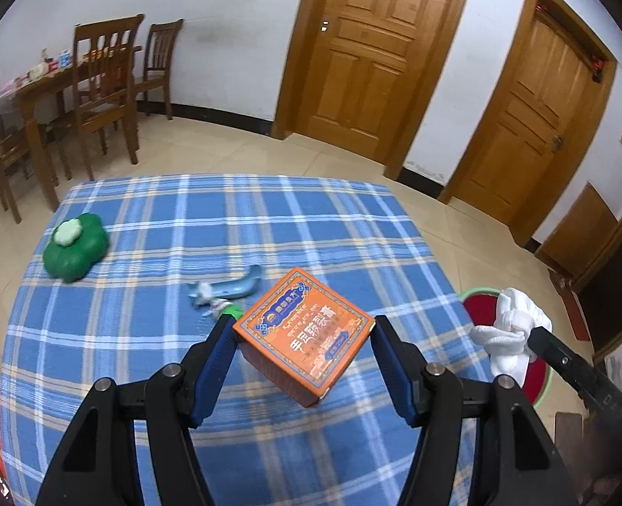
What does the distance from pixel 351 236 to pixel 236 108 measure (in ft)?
6.159

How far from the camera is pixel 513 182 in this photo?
1.597 metres

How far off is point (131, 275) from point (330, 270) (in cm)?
21.7

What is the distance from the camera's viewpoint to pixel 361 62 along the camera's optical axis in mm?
1415

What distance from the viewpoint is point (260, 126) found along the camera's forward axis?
1764 millimetres

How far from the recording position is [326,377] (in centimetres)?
9.2

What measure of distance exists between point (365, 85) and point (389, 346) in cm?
193.1

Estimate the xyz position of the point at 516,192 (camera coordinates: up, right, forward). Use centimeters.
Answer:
(51.4, 176.3, 163.8)

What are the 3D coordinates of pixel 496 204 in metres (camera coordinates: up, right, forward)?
(0.416, 1.616, 1.781)

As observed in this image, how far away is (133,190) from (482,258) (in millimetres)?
1751

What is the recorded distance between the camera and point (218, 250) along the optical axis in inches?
10.53

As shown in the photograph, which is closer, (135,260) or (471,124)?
(135,260)

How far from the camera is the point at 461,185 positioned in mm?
1785

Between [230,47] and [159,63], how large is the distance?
0.681 metres

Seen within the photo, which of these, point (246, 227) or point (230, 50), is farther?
point (230, 50)

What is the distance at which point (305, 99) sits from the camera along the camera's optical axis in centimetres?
172.5

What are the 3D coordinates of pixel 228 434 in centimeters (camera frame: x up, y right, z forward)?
(-13.6, -6.1, 15.1)

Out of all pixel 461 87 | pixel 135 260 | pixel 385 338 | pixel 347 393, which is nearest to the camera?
pixel 385 338

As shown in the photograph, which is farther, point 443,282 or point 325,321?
point 443,282

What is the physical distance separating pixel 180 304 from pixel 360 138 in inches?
75.33

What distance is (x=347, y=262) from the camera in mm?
298

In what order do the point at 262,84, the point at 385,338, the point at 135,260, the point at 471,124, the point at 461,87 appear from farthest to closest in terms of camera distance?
the point at 262,84 > the point at 471,124 > the point at 461,87 > the point at 135,260 > the point at 385,338

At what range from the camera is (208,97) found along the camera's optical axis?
167.6 cm
